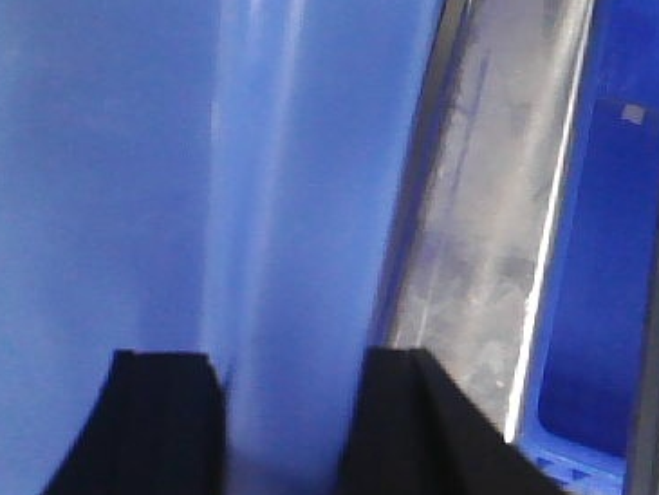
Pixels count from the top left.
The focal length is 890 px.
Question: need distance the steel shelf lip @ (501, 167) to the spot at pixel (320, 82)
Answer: Just about 16.0 cm.

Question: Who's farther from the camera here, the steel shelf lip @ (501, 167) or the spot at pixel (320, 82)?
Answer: Looks like the steel shelf lip @ (501, 167).

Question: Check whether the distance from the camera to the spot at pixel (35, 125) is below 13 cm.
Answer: No.

